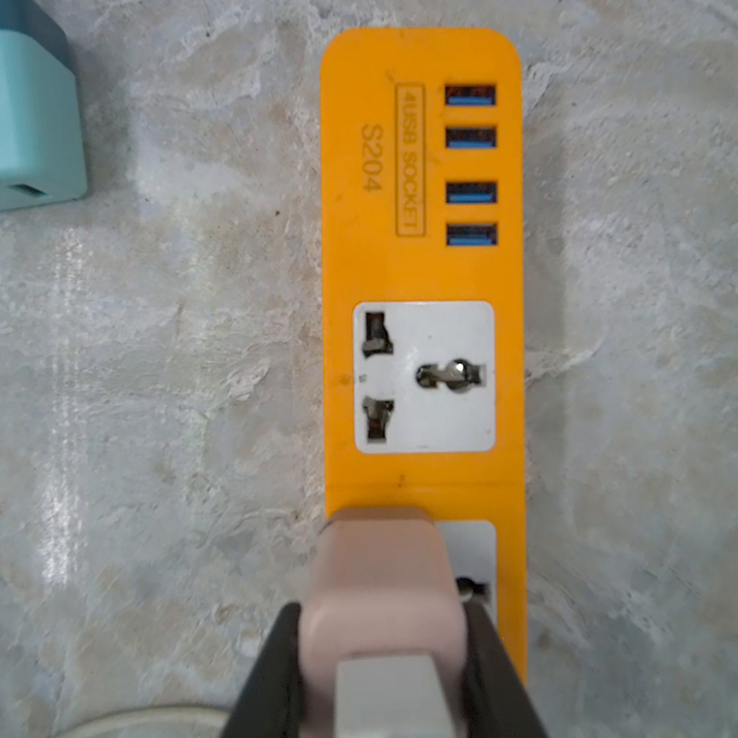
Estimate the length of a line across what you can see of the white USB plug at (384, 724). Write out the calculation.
Real size ~ 1.5 cm
Edge pixels: (334, 724), (455, 724)
Apparent size = 455 - 334 = 121 px
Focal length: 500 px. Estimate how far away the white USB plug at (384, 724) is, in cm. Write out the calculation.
Depth = focal length * real size / apparent size = 500 * 1.5 / 121 = 6.2 cm
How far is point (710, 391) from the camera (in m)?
0.155
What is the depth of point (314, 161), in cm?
14.9
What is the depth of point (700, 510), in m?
0.155
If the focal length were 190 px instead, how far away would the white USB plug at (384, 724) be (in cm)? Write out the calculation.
Depth = focal length * real size / apparent size = 190 * 1.5 / 121 = 2.4 cm
